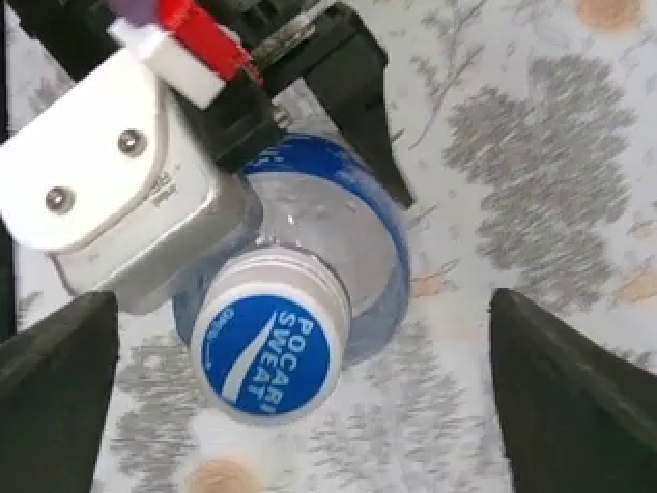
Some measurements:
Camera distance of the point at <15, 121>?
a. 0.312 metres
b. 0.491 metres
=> b. 0.491 metres
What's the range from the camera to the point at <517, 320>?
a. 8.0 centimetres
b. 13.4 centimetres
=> b. 13.4 centimetres
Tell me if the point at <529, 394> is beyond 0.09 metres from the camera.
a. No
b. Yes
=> b. Yes
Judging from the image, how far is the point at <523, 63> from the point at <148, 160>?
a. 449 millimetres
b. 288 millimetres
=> b. 288 millimetres
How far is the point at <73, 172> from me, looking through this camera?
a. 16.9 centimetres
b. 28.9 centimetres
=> a. 16.9 centimetres
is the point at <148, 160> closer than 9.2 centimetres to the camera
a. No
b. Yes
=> a. No
